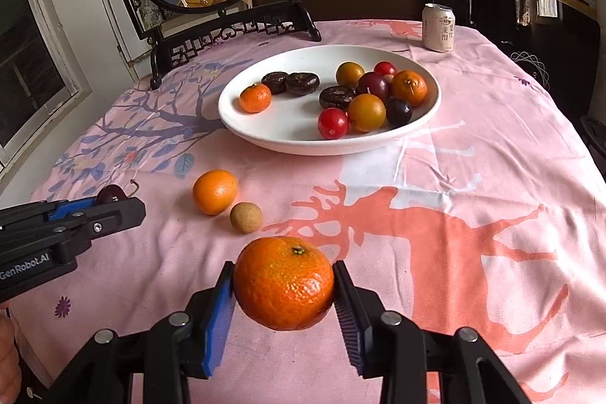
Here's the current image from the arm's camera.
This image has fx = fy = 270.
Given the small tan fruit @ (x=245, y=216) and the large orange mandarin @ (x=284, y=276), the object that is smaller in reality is the small tan fruit.
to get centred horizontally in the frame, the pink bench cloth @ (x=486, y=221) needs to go left.
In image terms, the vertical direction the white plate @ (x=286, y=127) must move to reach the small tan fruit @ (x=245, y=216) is down.
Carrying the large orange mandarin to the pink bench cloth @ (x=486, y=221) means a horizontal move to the right in the frame.
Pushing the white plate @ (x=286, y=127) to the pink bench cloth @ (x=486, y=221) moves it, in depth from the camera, closer
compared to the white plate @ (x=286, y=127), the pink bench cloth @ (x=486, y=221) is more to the right in this shot.
